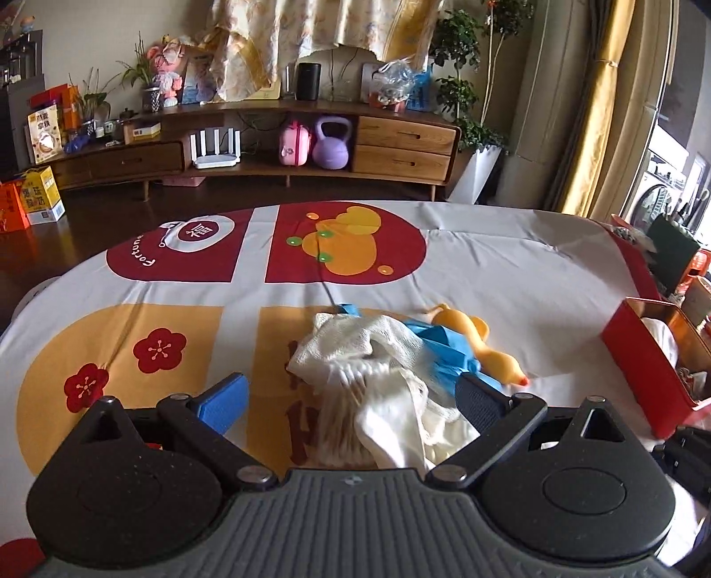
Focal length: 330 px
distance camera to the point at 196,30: 1.12 m
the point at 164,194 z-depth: 1.49 m
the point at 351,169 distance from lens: 1.51 m
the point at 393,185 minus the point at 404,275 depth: 1.30 m
